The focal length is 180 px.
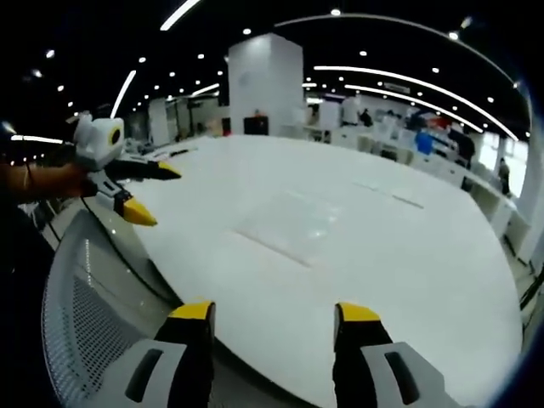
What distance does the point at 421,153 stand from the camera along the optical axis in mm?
1610

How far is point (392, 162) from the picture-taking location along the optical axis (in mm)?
723

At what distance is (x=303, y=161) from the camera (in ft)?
2.00

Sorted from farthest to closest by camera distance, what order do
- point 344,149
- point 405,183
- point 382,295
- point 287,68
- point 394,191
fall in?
point 287,68
point 344,149
point 405,183
point 394,191
point 382,295

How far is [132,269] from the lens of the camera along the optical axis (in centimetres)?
22.4

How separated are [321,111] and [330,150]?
6.064ft

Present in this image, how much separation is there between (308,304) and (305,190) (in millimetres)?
293

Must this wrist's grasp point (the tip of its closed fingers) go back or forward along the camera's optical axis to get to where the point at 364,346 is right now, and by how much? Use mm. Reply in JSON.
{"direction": "back", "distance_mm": 73}

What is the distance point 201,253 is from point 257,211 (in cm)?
14.4

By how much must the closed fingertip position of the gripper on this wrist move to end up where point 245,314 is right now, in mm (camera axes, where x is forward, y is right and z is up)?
(65, -44, -61)

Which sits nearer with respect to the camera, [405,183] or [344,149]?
[405,183]

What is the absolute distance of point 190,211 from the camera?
0.36 metres

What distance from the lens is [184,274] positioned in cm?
23.2

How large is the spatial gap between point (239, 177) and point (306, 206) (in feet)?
0.72

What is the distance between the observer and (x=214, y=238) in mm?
297

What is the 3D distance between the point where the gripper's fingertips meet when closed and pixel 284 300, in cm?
9.5

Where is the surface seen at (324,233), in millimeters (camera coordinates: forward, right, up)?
(312, 92, -29)

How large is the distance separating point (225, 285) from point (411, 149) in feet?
8.72

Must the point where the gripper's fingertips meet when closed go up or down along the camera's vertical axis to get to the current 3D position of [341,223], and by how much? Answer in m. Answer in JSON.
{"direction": "up", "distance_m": 0.042}

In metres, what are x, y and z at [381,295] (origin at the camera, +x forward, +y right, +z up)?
(0.204, 0.153, -0.110)

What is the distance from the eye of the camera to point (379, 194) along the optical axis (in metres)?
0.44

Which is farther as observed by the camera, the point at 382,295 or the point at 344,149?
the point at 344,149

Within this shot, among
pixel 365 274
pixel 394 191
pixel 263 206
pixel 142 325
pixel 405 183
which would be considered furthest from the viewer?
pixel 405 183

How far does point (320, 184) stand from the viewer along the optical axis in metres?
0.46

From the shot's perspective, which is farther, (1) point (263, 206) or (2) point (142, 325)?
(1) point (263, 206)

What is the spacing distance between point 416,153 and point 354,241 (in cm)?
234.7

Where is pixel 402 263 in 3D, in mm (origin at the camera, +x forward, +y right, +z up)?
(245, 224, -81)
